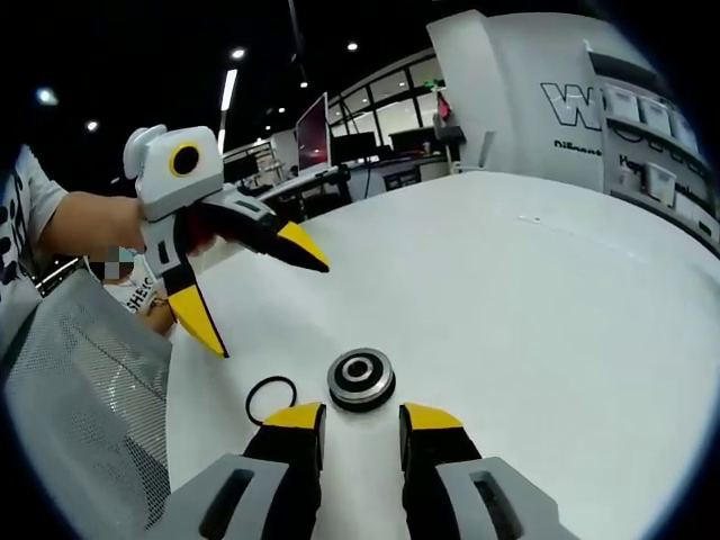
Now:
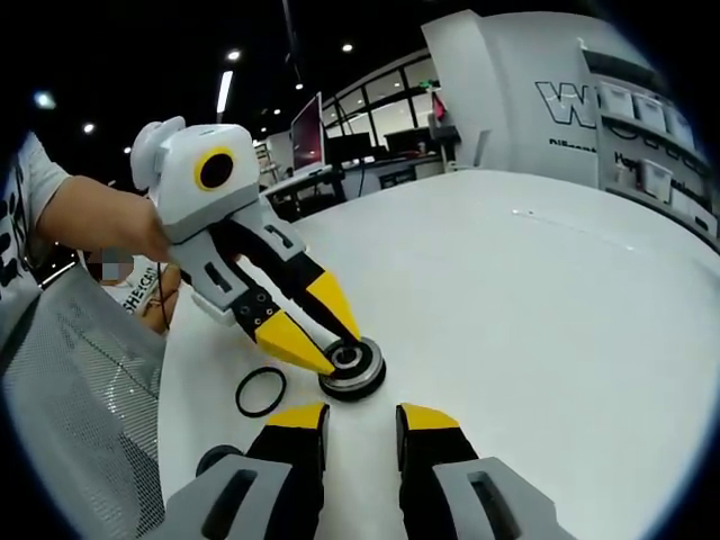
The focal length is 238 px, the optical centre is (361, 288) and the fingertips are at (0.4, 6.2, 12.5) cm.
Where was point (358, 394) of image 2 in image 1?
[368, 406]
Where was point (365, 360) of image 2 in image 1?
[375, 373]
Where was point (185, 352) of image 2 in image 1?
[193, 357]
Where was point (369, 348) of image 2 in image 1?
[380, 360]
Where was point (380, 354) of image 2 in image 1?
[390, 367]
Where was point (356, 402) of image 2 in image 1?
[365, 413]
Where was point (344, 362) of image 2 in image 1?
[355, 375]
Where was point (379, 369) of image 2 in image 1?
[389, 382]
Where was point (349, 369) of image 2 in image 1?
[360, 382]
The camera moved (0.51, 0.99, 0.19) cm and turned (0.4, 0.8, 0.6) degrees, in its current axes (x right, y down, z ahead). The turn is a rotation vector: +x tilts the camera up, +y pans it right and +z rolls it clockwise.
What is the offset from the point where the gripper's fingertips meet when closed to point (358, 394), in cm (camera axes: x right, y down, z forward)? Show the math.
Same point in image 1: (368, 406)
Lens distortion: too large to triangulate
Depth by eye: about 13.2 cm
Right of the camera: about -0.2 cm
Down from the camera: about 6.3 cm
Offset = (right, down, depth) - fingertips = (-0.2, 6.3, 13.2) - (0.4, 6.2, 12.5) = (-0.6, 0.1, 0.7) cm
Would closing now pinch that exact spot? maybe
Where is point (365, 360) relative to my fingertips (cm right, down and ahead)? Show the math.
Same point in image 1: (375, 373)
Lens distortion: small
Corrected for the turn = (375, 373) rotated by (-0.4, -0.8, -0.6) degrees = (373, 375)
Parallax in y = 375 - 360 = 15 px
Pixels from centre = 375 - 288 = 87 px
Depth = (focal length * move down - pixels from centre * move ahead) / parallax = (238 * 0.99 - 87 * 0.19) / 15 = (235.62 - 16.53) / 15 = 219.09 / 15 = 14.6 cm
Right of the camera: about 0.2 cm
Down from the camera: about 4.6 cm
Offset = (right, down, depth) - fingertips = (0.2, 4.6, 14.6) - (0.4, 6.2, 12.5) = (-0.2, -1.6, 2.1) cm
Would closing now pinch that exact spot? no
